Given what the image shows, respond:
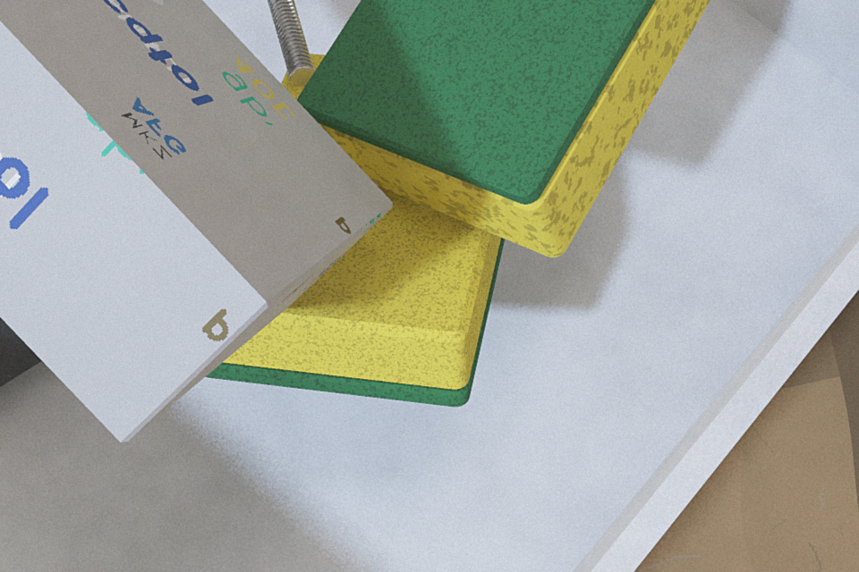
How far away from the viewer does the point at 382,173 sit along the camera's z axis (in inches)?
13.87

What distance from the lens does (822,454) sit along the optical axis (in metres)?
0.43

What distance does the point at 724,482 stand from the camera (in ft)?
1.40

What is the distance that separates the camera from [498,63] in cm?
32.8

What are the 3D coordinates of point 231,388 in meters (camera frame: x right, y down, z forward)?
(-0.062, 0.032, 0.423)

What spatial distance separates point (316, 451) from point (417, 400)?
0.08 meters

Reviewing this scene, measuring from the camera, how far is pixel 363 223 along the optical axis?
29.7cm

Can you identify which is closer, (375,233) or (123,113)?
(123,113)

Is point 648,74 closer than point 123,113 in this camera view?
No

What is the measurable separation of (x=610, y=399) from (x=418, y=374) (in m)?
0.11

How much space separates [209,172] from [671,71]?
0.26 m

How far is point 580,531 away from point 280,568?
9.1 cm

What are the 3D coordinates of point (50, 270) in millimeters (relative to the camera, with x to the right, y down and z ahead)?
(-67, -3, 239)

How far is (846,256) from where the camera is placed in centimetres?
26.8

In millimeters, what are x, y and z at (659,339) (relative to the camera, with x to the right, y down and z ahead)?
(74, 17, 439)

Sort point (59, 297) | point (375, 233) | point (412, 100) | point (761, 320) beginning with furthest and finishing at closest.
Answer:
point (761, 320) → point (375, 233) → point (412, 100) → point (59, 297)

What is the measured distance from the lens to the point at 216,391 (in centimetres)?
42.2

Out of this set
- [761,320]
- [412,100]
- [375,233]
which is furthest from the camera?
[761,320]

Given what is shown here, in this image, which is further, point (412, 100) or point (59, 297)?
point (412, 100)

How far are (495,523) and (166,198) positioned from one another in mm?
211

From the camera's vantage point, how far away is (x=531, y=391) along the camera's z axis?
0.43 meters

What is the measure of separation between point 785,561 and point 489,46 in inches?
7.57

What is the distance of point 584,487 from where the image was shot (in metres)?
0.42
